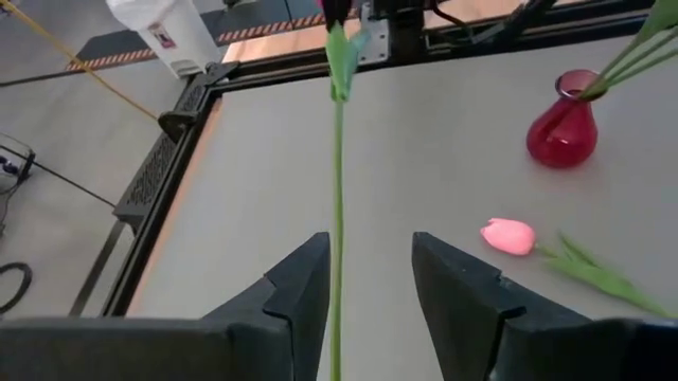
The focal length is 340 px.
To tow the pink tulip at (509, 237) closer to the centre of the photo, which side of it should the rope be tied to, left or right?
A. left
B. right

A. left

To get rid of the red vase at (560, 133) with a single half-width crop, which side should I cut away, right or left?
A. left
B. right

B. right

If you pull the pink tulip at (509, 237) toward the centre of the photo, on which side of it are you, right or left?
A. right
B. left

B. left

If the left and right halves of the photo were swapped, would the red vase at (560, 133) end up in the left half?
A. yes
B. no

A. yes

